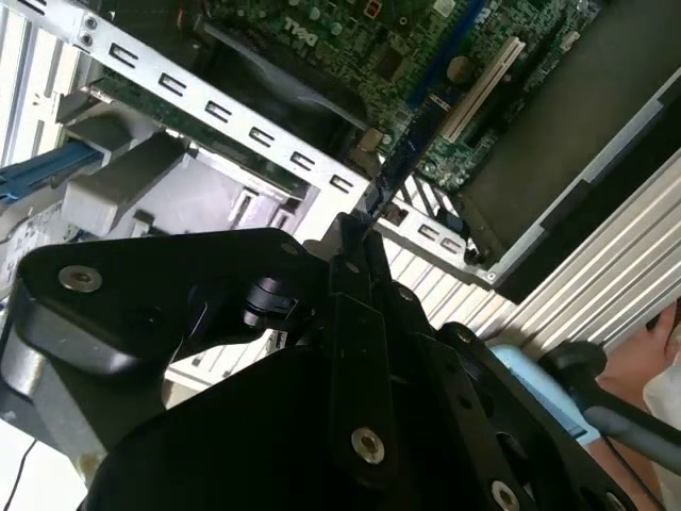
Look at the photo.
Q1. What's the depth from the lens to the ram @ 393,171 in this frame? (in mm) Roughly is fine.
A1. 146

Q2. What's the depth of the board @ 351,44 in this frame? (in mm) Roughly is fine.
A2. 317

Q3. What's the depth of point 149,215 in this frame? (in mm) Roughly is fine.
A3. 397

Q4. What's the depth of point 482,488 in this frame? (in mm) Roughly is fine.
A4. 62

